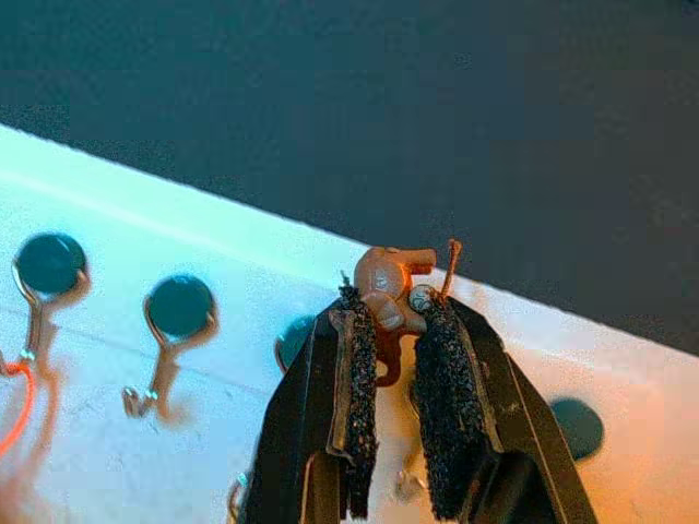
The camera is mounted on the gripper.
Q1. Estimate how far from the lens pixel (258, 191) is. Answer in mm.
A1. approx. 137mm

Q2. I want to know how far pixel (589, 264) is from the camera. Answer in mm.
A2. approx. 141mm

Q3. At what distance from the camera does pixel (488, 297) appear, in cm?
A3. approx. 13.9cm

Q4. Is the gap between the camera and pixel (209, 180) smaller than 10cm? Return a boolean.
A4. false

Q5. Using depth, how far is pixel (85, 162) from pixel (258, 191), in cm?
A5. approx. 5.3cm

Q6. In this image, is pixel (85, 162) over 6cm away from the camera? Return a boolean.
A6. true

